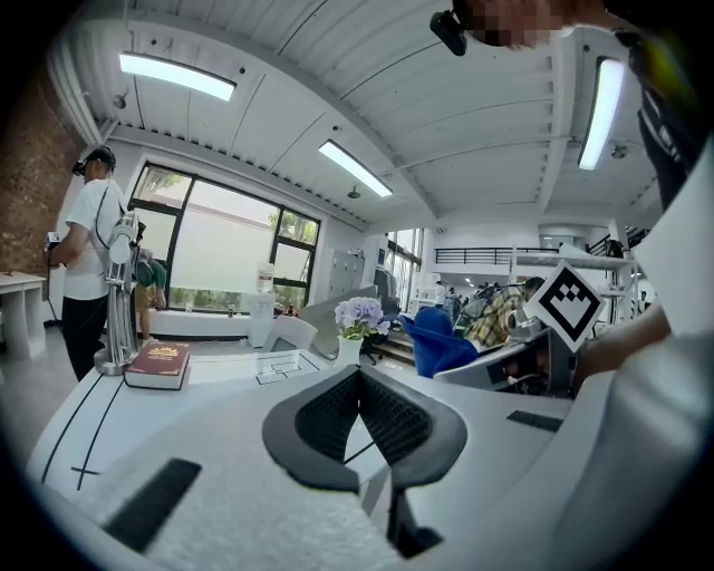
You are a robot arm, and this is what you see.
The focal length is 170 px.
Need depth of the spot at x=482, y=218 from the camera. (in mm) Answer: ~2510 mm
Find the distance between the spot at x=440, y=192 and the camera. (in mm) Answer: ~2474 mm
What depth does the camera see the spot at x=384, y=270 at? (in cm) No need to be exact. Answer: ~432 cm
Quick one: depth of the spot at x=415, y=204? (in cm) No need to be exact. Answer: ~301 cm
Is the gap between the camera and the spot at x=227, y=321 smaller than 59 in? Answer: No
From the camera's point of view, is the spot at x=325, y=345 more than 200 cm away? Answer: Yes
